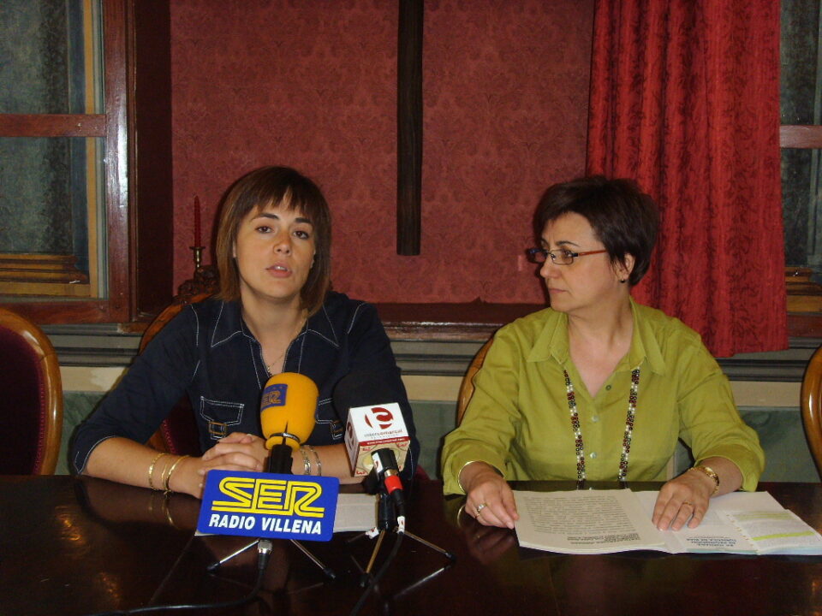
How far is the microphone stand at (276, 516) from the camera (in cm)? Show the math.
Edge pixels: (200, 508), (336, 508)
Physical span ~ 18.2 cm
Span in the image = 336 - 200 = 136 px
Focal length ~ 1180 px
Depth = focal length * physical span / span in the image = 1180 * 18.2 / 136 = 157.9 cm
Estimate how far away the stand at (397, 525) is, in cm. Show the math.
Edge pixels: (373, 468), (373, 588)
Physical span ~ 15.9 cm
Span in the image = 588 - 468 = 120 px
Depth = focal length * physical span / span in the image = 1180 * 15.9 / 120 = 156.3 cm
